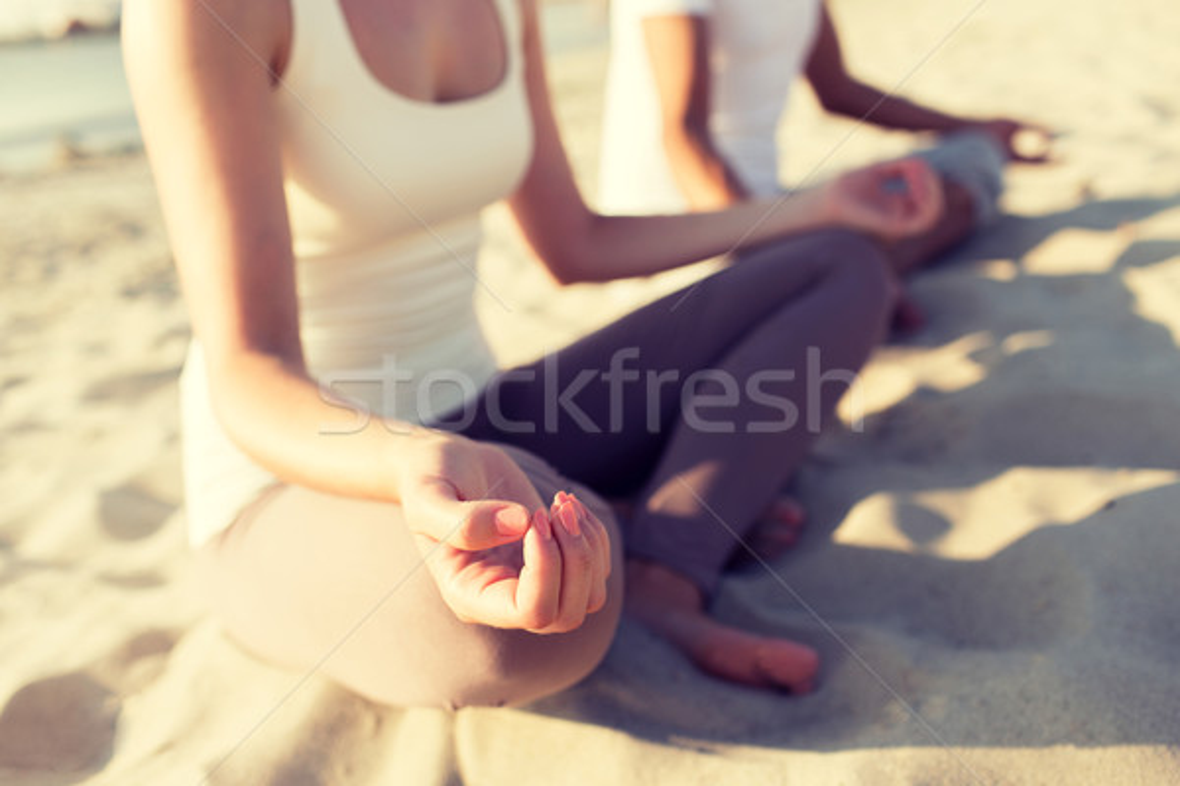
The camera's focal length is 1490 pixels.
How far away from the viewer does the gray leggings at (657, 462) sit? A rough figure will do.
Roughly 128 centimeters

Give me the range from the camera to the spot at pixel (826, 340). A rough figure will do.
Roughly 126 centimeters

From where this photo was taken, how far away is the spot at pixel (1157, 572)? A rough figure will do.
Roughly 113 centimeters

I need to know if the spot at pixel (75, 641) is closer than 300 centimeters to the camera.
Yes

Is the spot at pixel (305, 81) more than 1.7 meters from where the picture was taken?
No

